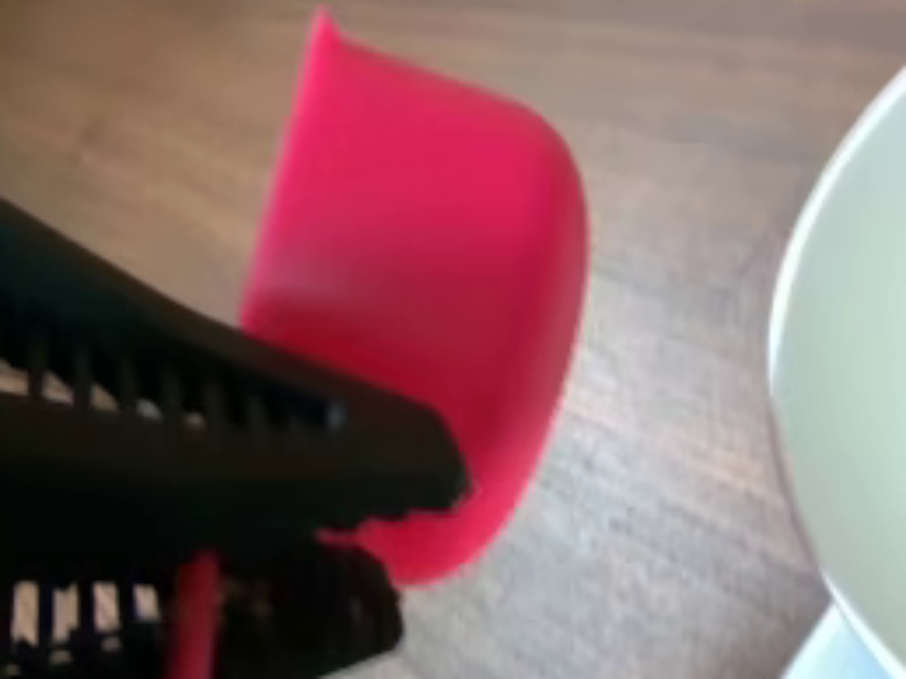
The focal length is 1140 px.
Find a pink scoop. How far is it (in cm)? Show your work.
Position in the image: (421, 264)
Edges: (254, 270), (570, 351)
Span in pixels = √((570 − 254)² + (351 − 270)²) = 326 px
Real span ≈ 4.5 cm
Depth = focal length × real span / span in pixels = 1140 × 4.5 / 326 = 15.7 cm
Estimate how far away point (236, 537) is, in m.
0.11
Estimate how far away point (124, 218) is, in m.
0.52
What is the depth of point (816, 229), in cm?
19.8
